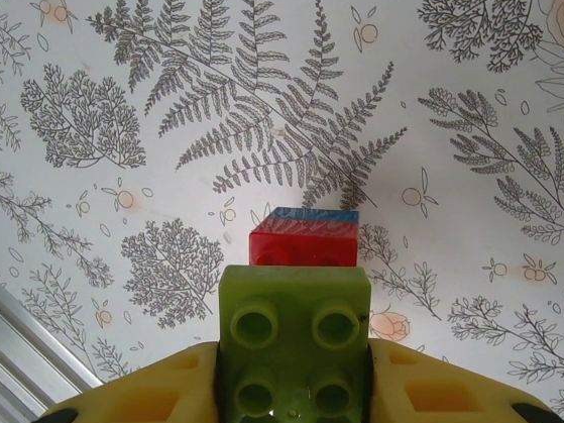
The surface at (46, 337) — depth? Approximately 24.0 centimeters
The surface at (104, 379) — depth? Approximately 23.8 centimeters
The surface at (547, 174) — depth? Approximately 16.4 centimeters
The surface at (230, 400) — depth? Approximately 8.6 centimeters
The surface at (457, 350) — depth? Approximately 18.9 centimeters
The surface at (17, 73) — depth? Approximately 20.5 centimeters
